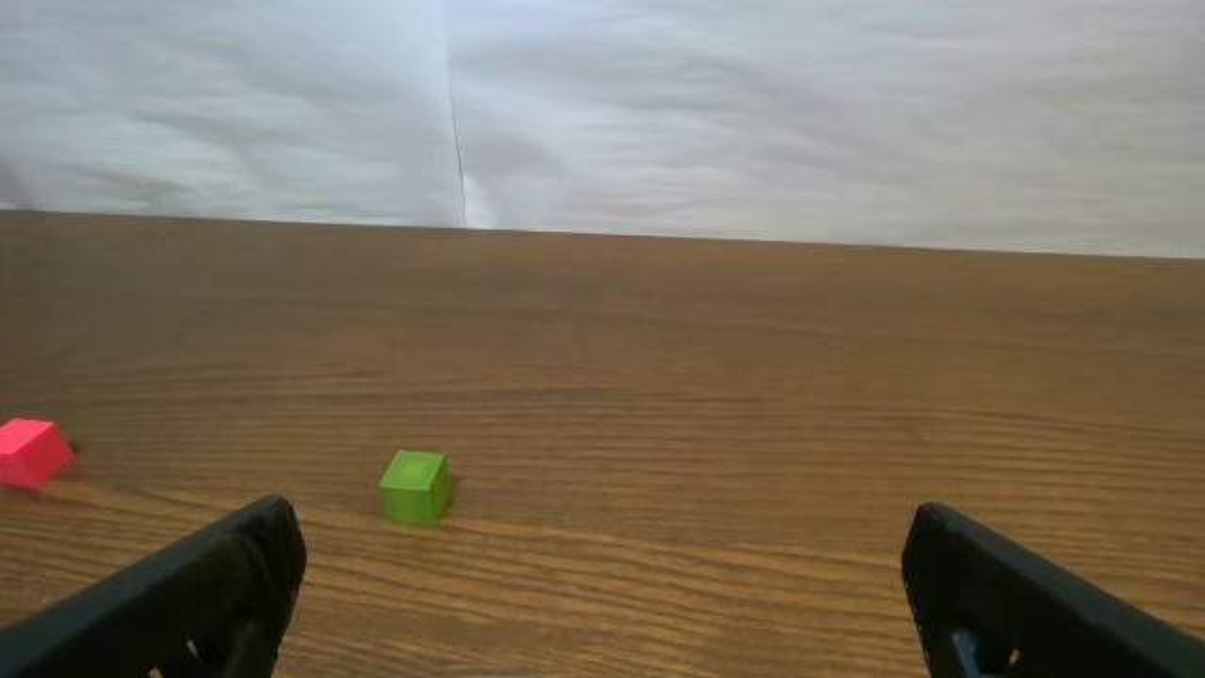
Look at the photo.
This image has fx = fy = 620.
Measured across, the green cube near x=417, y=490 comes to 1.3 inches.
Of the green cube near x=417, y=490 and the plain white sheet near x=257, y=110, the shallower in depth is the green cube.
